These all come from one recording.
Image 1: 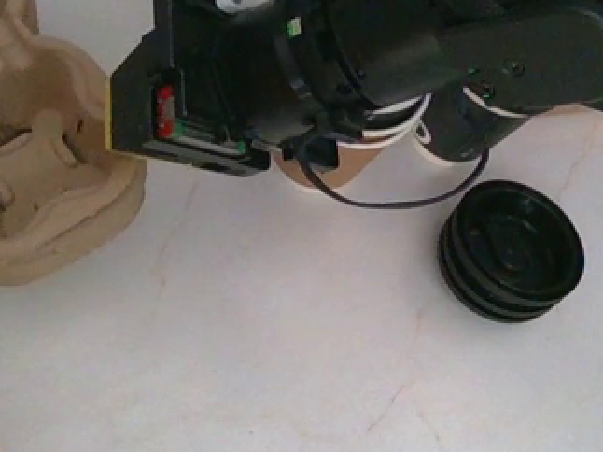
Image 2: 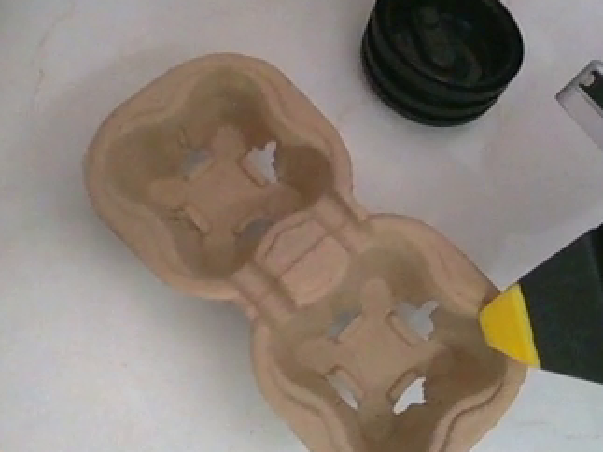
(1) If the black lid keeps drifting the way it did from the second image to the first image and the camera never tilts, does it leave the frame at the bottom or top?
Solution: Bottom
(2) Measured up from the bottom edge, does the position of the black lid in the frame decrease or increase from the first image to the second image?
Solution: Increase
